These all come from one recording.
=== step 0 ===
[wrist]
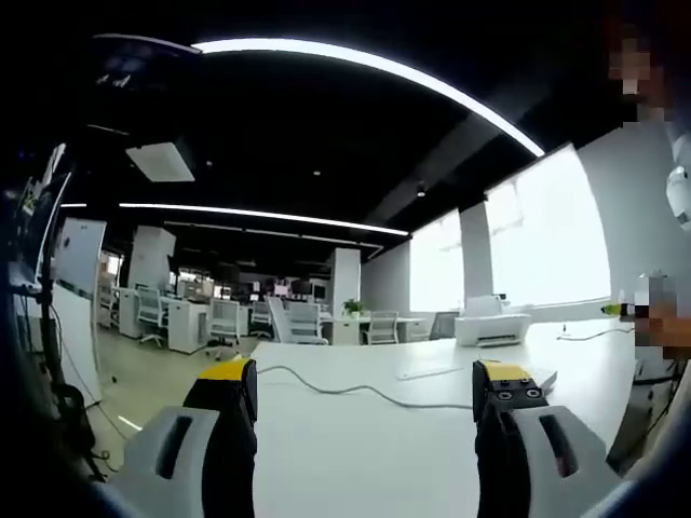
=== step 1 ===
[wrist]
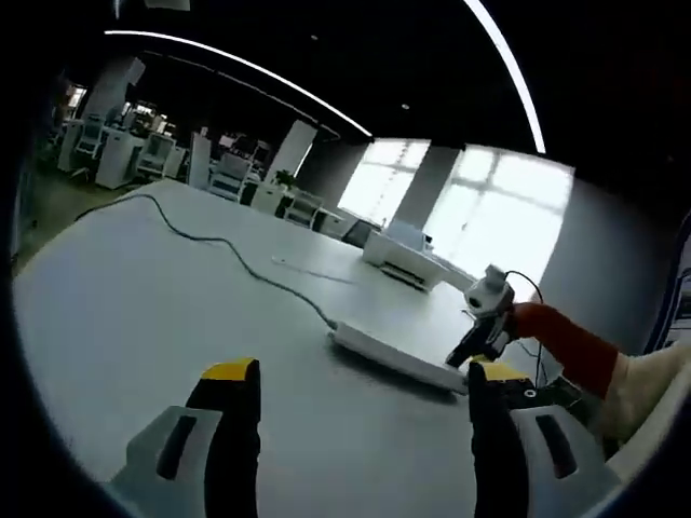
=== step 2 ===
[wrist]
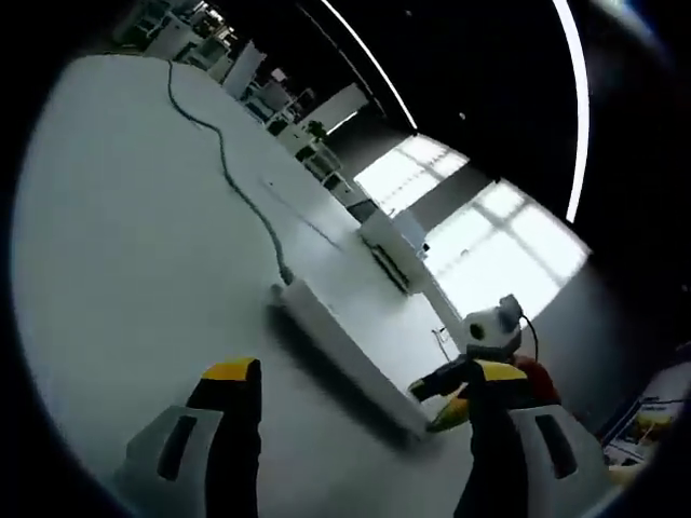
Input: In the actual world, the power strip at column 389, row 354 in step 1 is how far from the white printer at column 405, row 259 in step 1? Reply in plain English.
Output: Close to 0.85m.
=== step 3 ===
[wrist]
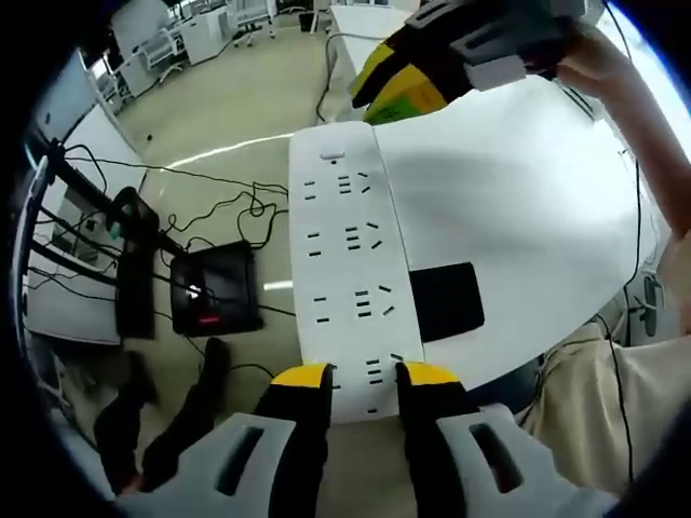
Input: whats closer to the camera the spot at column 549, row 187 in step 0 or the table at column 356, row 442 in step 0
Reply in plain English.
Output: Closer: the table at column 356, row 442 in step 0
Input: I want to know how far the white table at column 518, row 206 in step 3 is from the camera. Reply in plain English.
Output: It's about 0.19m away.
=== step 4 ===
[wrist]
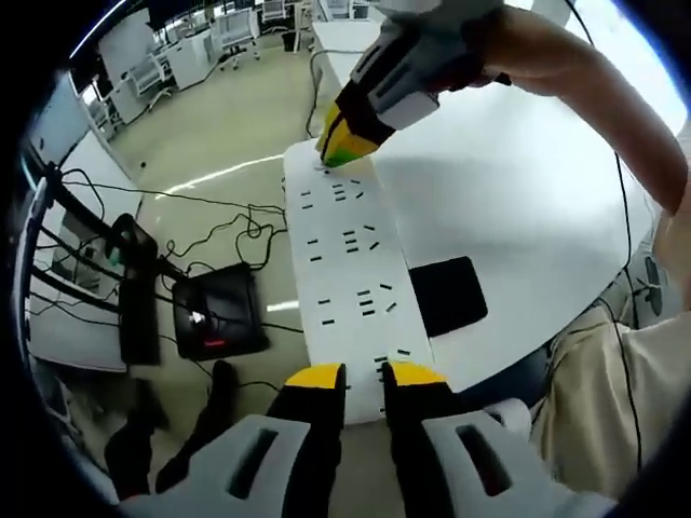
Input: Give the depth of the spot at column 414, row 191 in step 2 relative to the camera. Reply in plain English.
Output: Close to 3.47m.
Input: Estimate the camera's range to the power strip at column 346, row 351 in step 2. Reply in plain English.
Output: Approximately 0.18m.
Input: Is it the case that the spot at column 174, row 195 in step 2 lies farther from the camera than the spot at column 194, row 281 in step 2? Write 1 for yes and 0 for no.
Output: 1
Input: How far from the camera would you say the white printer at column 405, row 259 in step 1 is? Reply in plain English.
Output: Close to 1.10m.
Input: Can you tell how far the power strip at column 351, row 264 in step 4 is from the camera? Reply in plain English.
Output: Estimated at 0.15m.
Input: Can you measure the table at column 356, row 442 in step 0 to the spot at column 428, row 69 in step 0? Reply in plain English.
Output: About 2.29m, straight-line.
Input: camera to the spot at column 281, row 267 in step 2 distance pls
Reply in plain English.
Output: Maybe 0.21m.
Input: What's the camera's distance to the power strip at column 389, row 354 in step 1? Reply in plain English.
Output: Approximately 0.28m.
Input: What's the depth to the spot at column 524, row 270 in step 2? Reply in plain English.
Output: The camera is 2.06m from the spot at column 524, row 270 in step 2.
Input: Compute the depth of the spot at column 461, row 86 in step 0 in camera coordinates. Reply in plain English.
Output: About 1.50m from the camera.
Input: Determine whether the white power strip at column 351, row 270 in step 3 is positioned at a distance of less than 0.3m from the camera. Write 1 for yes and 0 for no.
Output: 1
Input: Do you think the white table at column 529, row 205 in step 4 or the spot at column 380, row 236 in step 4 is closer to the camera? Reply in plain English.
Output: The spot at column 380, row 236 in step 4 is the nearer one.
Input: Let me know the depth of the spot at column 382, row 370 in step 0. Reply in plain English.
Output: About 0.68m.
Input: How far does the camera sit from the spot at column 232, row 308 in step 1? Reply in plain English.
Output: Around 0.26m.
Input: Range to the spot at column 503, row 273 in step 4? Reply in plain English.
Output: Estimated at 0.16m.
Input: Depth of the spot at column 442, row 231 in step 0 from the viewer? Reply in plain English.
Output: Roughly 4.10m.
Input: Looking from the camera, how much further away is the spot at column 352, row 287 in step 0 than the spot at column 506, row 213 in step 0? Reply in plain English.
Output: Just about 3.39m.
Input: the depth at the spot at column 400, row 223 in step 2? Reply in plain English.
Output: Somewhere near 1.23m.
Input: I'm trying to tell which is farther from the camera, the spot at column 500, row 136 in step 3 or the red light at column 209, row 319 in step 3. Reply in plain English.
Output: The red light at column 209, row 319 in step 3, I'd say.
